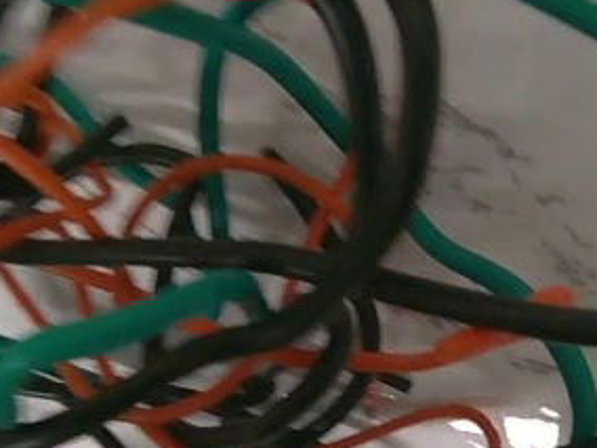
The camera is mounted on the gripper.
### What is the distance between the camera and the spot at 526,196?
10.0 cm.

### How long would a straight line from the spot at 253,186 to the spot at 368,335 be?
2.6 cm.

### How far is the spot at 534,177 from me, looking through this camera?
9.9 cm.

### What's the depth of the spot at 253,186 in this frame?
11.5 cm.

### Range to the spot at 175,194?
11.1 cm.

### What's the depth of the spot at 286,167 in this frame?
10.5 cm.

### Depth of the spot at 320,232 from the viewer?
10.7 cm.

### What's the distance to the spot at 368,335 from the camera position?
10.8 cm.

